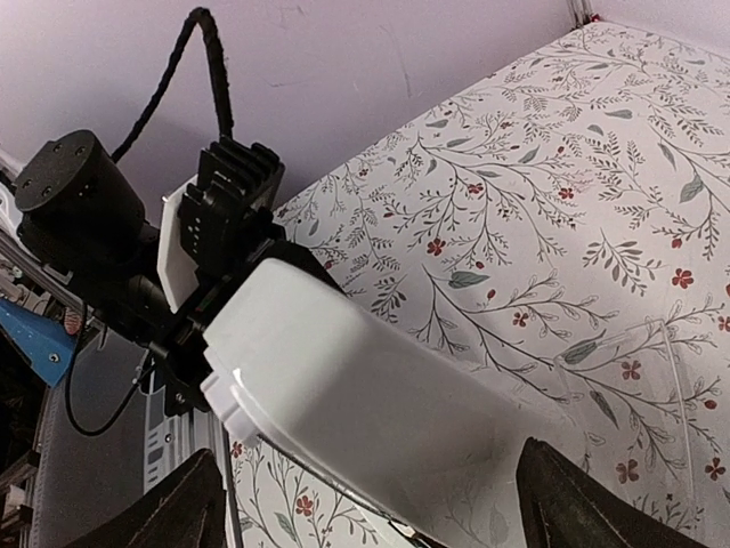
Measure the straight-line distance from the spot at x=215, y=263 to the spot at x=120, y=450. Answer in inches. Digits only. 16.0
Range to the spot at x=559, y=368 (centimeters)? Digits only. 22.3
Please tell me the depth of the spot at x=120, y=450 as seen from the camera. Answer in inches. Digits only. 14.9
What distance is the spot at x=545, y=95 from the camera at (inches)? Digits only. 15.7
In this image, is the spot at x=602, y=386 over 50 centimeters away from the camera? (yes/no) no
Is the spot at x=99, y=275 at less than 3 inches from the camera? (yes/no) no
